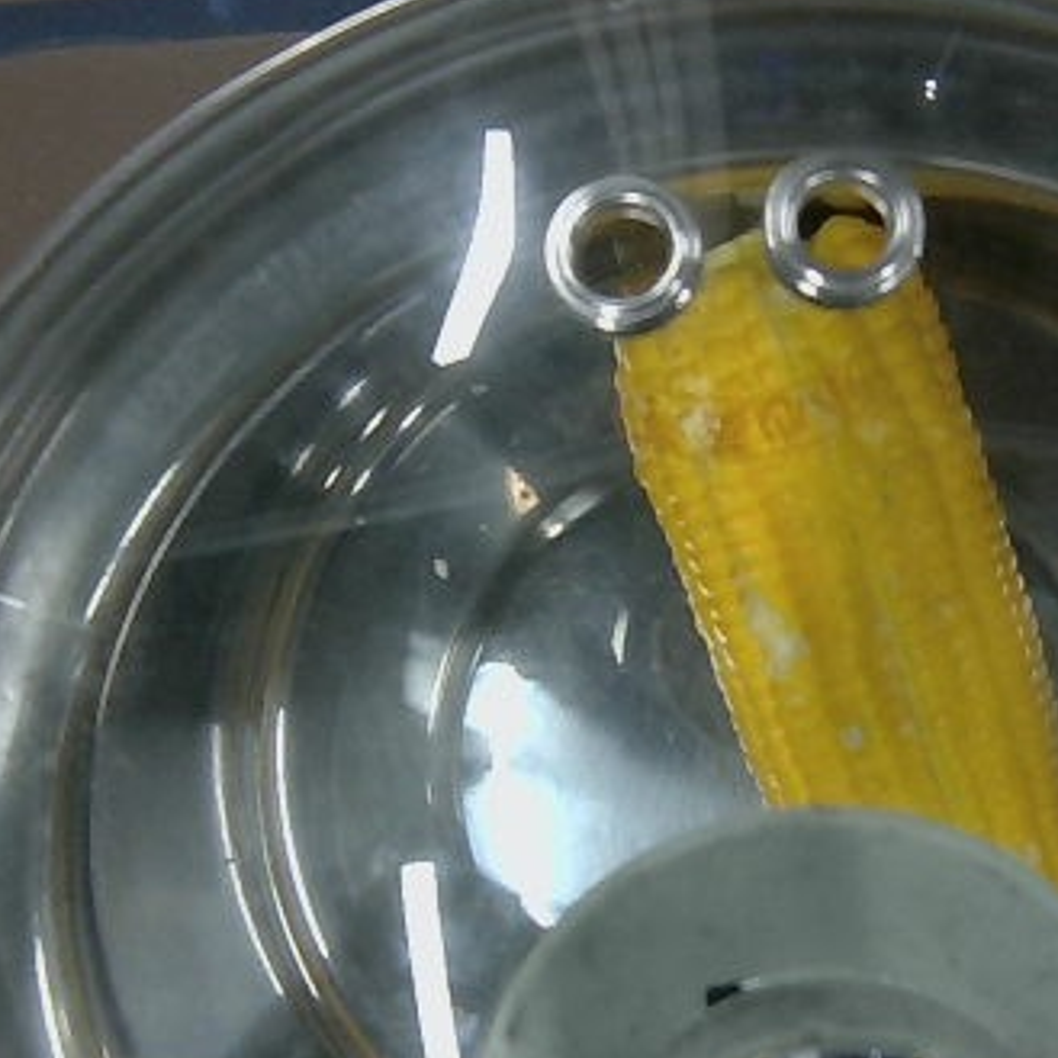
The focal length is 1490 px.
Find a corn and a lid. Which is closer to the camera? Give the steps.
Corn: pixel (805, 442), depth ≈ 21.5 cm
Lid: pixel (262, 667), depth ≈ 25.1 cm
Comparison: 21.5 < 25.1
Closer to the camera: corn
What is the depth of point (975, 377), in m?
0.254
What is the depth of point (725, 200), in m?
0.198
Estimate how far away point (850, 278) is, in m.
0.196
